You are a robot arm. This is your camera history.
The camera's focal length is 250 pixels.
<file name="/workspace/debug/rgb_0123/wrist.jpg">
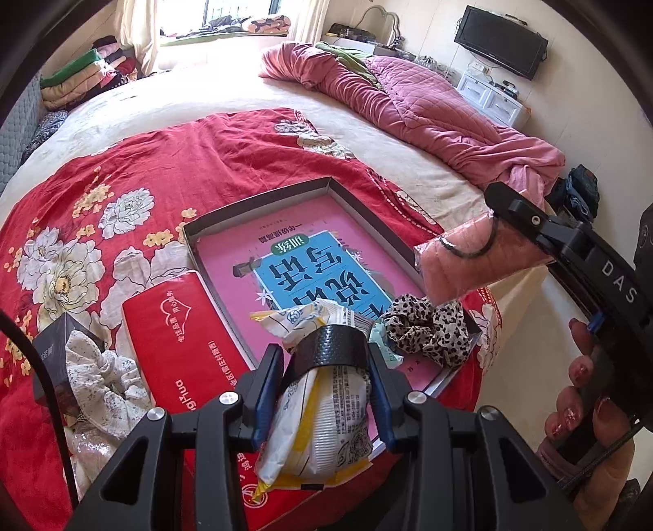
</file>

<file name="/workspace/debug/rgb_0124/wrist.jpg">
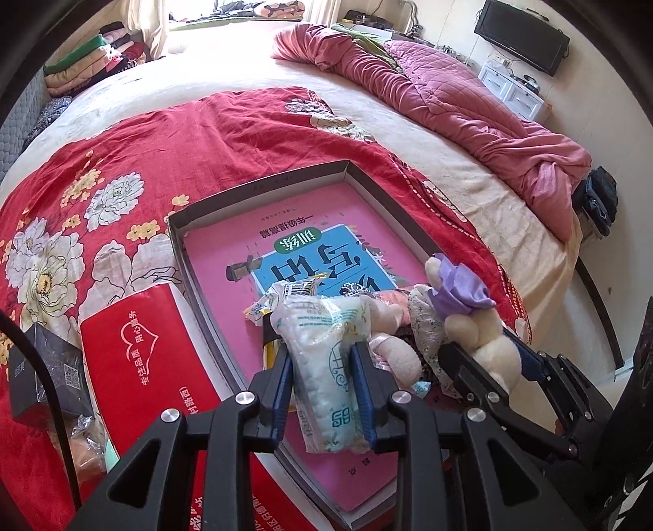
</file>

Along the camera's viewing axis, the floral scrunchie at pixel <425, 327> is 0.17m out.
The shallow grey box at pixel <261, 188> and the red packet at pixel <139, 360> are 0.21m apart.
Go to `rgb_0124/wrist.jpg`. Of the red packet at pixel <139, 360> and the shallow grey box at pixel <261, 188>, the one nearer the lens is the red packet.
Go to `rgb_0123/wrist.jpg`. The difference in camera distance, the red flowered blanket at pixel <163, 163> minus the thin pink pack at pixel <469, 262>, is 0.22m.
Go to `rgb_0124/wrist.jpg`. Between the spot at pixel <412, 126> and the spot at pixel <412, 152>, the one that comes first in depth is the spot at pixel <412, 152>.
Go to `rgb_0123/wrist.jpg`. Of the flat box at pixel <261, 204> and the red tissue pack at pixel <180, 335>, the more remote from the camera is the flat box.
